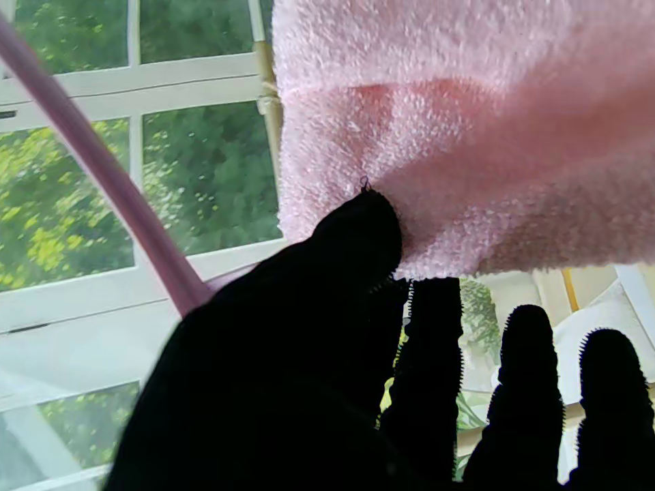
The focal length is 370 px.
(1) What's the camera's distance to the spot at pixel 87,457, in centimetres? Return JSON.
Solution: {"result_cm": 46.1}
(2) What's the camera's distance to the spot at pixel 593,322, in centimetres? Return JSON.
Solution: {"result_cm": 48.4}
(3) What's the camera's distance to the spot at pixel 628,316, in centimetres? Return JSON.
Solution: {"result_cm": 43.0}
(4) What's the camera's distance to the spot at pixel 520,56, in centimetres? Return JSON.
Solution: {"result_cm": 10.4}
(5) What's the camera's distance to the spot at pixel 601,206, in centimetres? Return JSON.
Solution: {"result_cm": 10.2}
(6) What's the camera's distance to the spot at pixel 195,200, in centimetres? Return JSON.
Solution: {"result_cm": 52.0}
